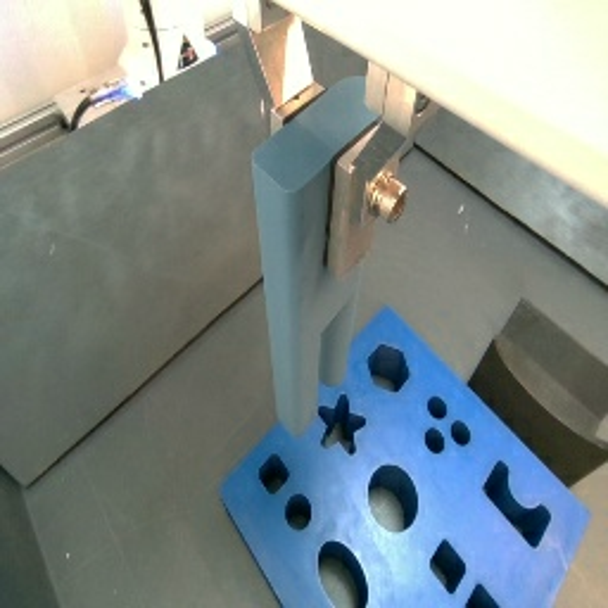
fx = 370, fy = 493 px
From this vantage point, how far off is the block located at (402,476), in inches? Maybe 13.2 in.
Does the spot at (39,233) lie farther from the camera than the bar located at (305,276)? yes
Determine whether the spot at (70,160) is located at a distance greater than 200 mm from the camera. yes
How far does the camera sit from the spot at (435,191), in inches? Somewhere near 22.5 in.
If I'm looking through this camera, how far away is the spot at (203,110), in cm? About 42.8 cm.
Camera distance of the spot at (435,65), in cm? 7.2 cm or so.
